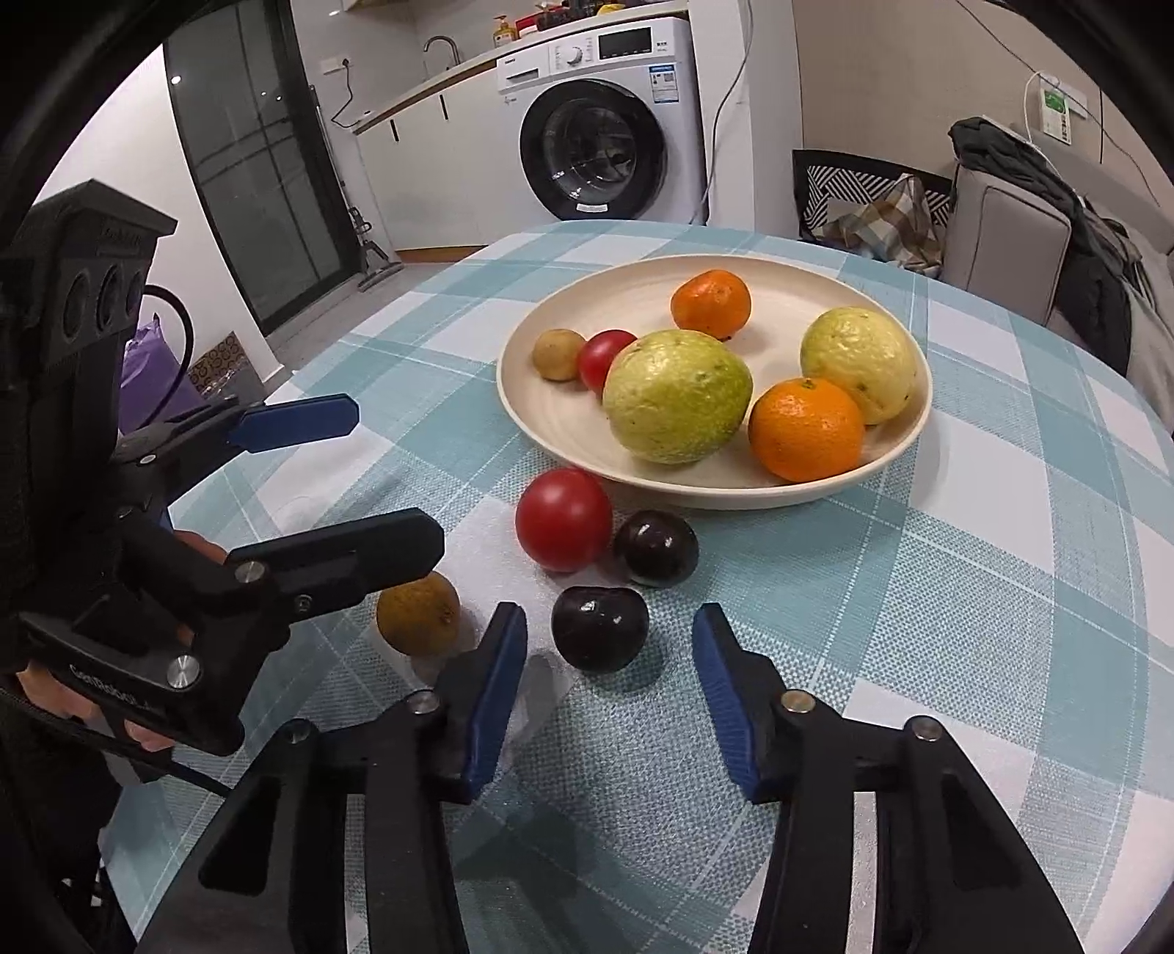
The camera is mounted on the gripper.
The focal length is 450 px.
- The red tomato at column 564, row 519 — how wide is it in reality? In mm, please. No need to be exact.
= 31
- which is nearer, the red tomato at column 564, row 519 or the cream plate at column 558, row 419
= red tomato
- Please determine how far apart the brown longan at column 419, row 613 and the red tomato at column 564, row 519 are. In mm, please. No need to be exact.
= 51
